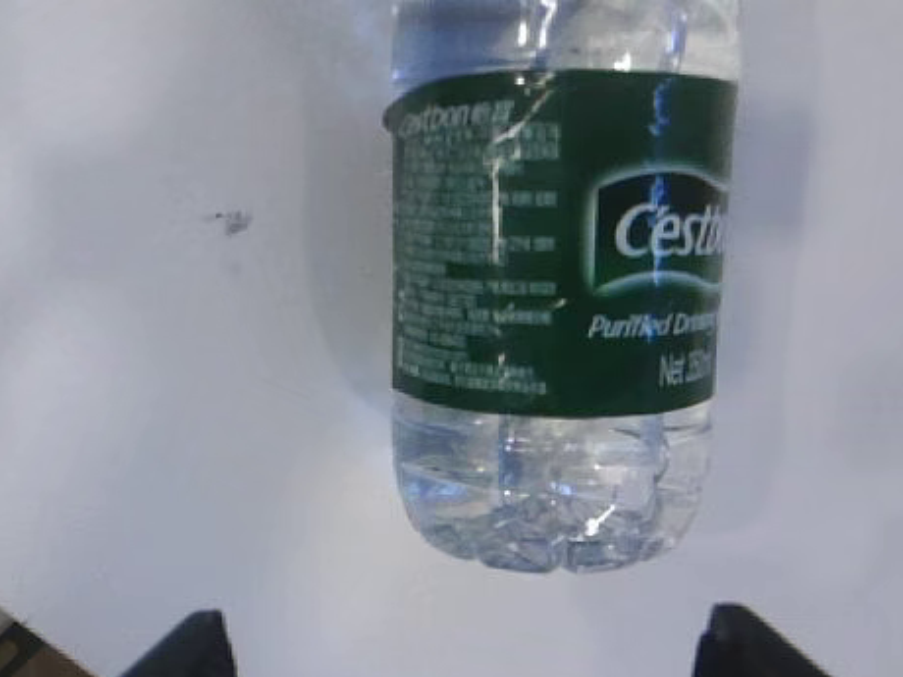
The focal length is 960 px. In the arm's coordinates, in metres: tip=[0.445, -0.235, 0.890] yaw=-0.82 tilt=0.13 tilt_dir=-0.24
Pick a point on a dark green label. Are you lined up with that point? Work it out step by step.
Dark green label: pixel (560, 197)
Where the gripper would land: (422, 478)
Offset right in the image ≈ 0.022 m
Offset up in the image ≈ 0.048 m
Image right, in the arm's axes = (cos(yaw), sin(yaw)) = (cos(-0.82), sin(-0.82)) = (0.682, -0.731)
Image up, in the arm's axes = (-sin(yaw), cos(yaw)) = (0.731, 0.682)
Move = offset right * image right + offset up * image up = 0.022 * (0.682, -0.731) + 0.048 * (0.731, 0.682) = (0.050, 0.017) m
Target = tip + move = (0.445, -0.235) + (0.050, 0.017) = (0.495, -0.218) m
Length of the move = sqrt(0.050^2 + 0.017^2) = 0.053 m
Lined up (within 0.02 m)? 0.053 >= 0.02, so no
